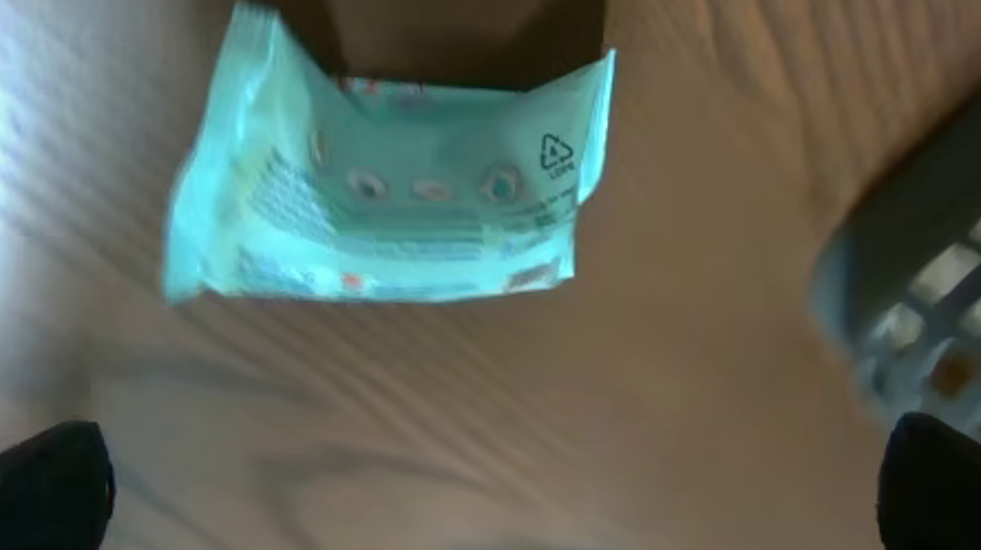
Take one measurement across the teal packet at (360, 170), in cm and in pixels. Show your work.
Actual size ≈ 10.0 cm
Endpoints: (195, 149), (583, 200)
Apparent size = sqrt((583 - 195)^2 + (200 - 149)^2) = 391 px
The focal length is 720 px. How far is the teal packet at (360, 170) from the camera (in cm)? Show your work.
Distance = focal length * actual size / apparent size = 720 * 10.0 / 391 = 18.4 cm
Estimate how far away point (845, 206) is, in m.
0.305
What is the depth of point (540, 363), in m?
0.285
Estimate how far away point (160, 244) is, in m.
0.206
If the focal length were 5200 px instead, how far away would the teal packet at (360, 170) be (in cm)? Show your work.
Distance = focal length * actual size / apparent size = 5200 * 10.0 / 391 = 133.0 cm
